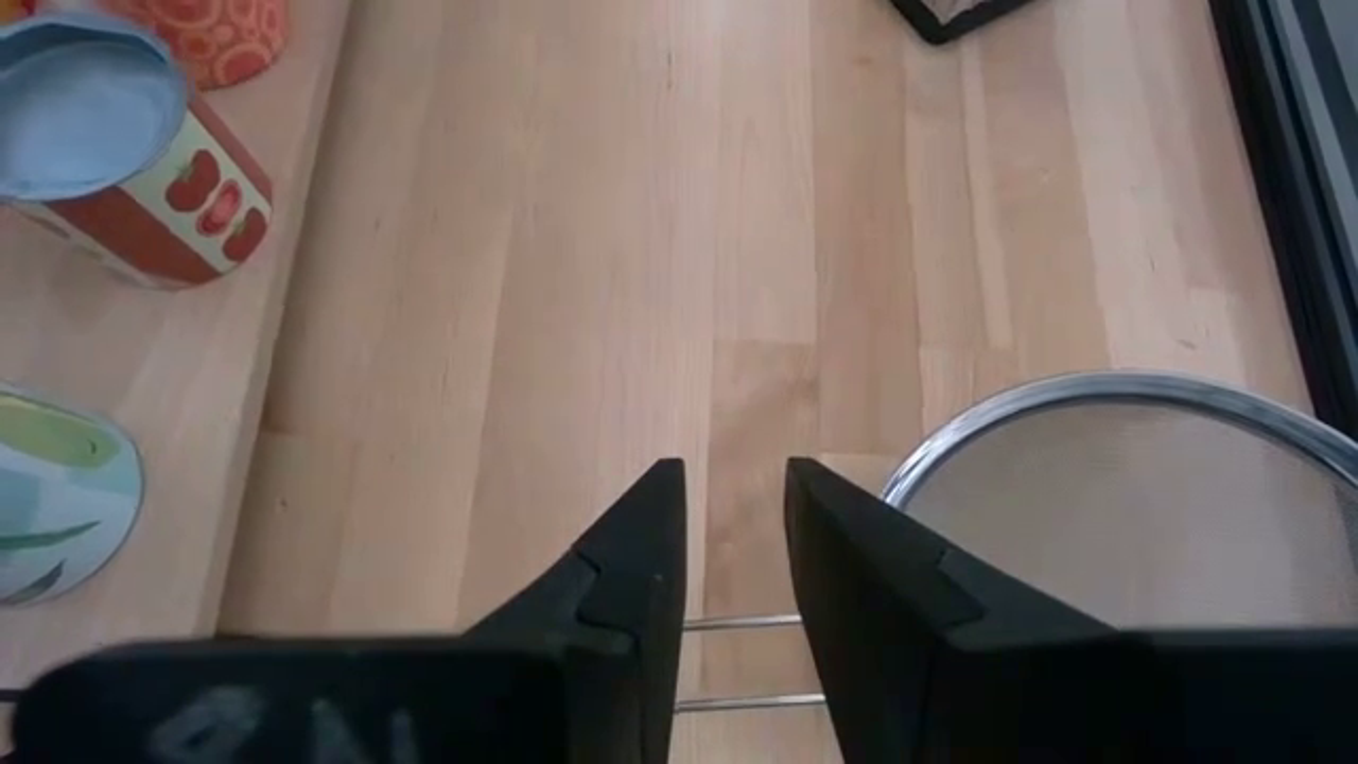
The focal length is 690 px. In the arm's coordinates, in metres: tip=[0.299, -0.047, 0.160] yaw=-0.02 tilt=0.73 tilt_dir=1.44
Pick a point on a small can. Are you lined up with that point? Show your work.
Small can: pixel (134, 177)
Where the gripper would land, going straight down: (662, 584)
Gap right in the picture ≈ -0.158 m
Gap up in the picture ≈ 0.101 m
Picture right, in the arm's axes = (cos(yaw), sin(yaw)) = (cos(-0.02), sin(-0.02)) = (1.000, -0.020)
Picture up, in the arm's axes = (-sin(yaw), cos(yaw)) = (0.020, 1.000)
Move = gap right × picture right + gap up × picture up = -0.158 × (1.000, -0.020) + 0.101 × (0.020, 1.000) = (-0.156, 0.104) m
Goal = tip + move = (0.299, -0.047) + (-0.156, 0.104) = (0.143, 0.057) m
Distance to move = √((-0.156)² + 0.104²) = 0.187 m
Lined up (within 0.02 m)? 0.187 ≥ 0.02, so no
